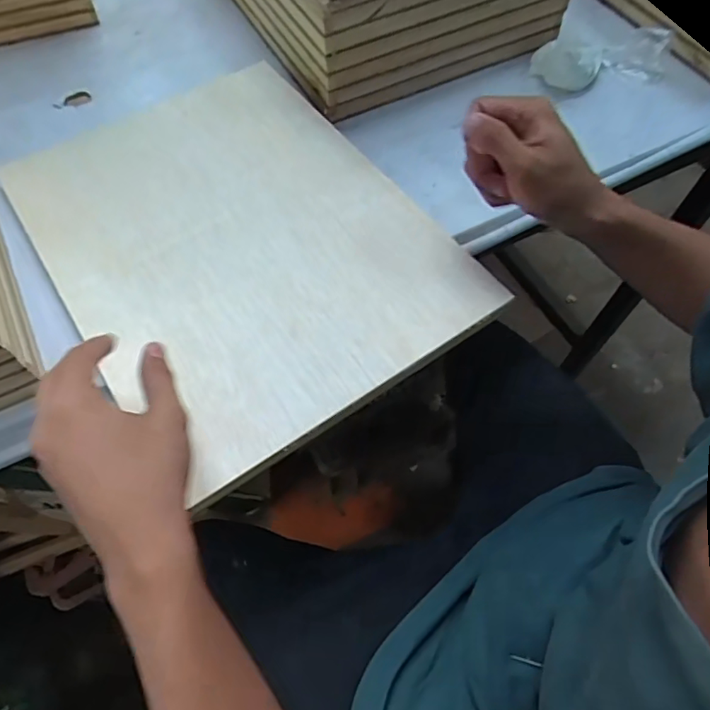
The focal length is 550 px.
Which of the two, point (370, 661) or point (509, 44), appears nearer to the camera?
point (370, 661)

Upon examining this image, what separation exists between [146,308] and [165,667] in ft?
0.90

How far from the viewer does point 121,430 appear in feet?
0.92

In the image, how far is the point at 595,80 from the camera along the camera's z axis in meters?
0.60

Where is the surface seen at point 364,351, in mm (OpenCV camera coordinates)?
(7, -3, 415)

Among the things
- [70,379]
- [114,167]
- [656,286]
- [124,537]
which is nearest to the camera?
[124,537]

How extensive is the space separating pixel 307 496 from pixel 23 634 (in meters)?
0.52

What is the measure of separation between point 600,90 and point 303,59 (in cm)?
32.9

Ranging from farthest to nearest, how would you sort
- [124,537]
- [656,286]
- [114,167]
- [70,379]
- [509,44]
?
1. [509,44]
2. [114,167]
3. [656,286]
4. [70,379]
5. [124,537]

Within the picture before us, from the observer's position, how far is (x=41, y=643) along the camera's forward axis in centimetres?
90.2

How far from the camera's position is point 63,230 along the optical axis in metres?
0.48

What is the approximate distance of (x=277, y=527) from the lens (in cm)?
106.7

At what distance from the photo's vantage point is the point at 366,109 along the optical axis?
23.28 inches

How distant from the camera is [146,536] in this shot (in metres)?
0.26

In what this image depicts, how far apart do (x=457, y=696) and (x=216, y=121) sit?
0.56 metres

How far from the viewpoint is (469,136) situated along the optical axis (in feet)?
1.28

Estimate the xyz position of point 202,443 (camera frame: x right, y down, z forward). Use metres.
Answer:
(-0.106, 0.061, 0.379)

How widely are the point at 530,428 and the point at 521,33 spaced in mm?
452

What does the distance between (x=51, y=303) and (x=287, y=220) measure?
0.21m

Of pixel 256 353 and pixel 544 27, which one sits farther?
pixel 544 27

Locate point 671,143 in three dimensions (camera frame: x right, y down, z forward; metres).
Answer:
(0.325, -0.217, 0.560)

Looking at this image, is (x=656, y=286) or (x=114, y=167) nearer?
(x=656, y=286)

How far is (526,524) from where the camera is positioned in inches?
19.95
